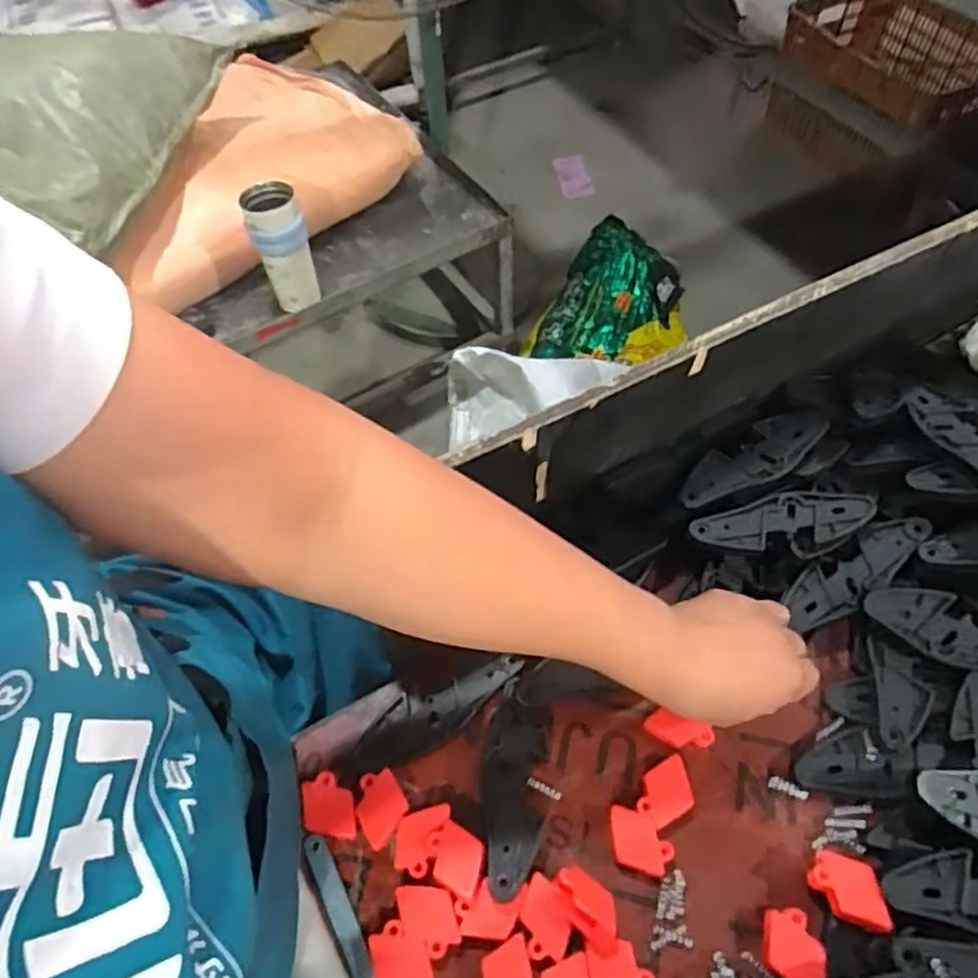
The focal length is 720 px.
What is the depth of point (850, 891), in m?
0.403
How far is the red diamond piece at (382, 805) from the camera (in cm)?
44.0
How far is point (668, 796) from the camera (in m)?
0.438
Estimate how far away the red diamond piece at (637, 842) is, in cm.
42.9
